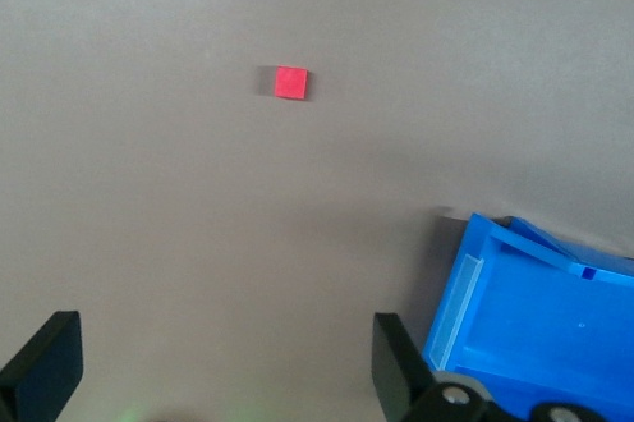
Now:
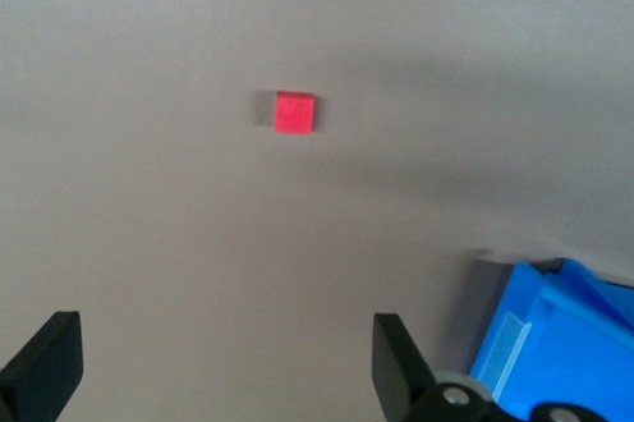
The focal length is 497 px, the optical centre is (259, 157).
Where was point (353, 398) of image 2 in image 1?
[334, 343]
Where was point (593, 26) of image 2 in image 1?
[527, 21]
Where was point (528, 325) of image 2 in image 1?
[481, 261]
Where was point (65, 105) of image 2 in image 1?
[102, 70]
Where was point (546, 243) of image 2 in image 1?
[497, 202]
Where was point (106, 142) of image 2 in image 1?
[134, 103]
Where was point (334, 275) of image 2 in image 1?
[320, 226]
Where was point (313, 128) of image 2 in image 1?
[307, 96]
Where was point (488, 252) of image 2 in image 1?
[450, 210]
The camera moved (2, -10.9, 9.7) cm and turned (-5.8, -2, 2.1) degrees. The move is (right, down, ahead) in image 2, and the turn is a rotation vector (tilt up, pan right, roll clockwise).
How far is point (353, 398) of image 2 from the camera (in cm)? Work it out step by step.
In image 1: (334, 343)
Lens distortion: small
Corrected for the turn = (334, 343) rotated by (5.8, 2, -2.1) degrees = (355, 285)
Disparity in y = 285 - 398 = -113 px
Pixels from centre = 285 - 157 = 128 px
Depth = (focal length × move down - pixels from centre × move ahead) / disparity = (497 × (-10.9) - 128 × 9.7) / (-113) = (-5417.3 - 1241.6) / (-113) = -6658.9 / (-113) = 58.9 cm
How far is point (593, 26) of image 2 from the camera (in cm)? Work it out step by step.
In image 1: (527, 21)
Lens distortion: small
Corrected for the turn = (527, 21) rotated by (5.8, 2, -2.1) degrees = (553, -49)
Disparity in y = -49 - 26 = -75 px
Pixels from centre = -49 - 157 = -206 px
Depth = (focal length × move down - pixels from centre × move ahead) / disparity = (497 × (-10.9) - (-206) × 9.7) / (-75) = (-5417.3 - (-1998.2)) / (-75) = -3419.1 / (-75) = 45.6 cm
